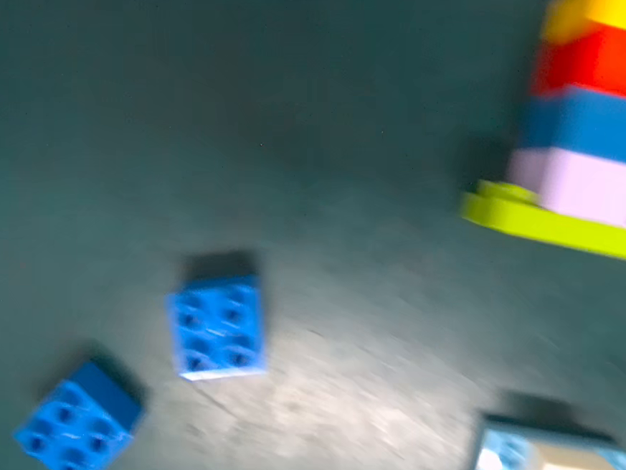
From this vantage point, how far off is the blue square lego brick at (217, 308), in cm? Looks like 17.9 cm.
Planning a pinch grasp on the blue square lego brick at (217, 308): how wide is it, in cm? Looks like 3.3 cm.
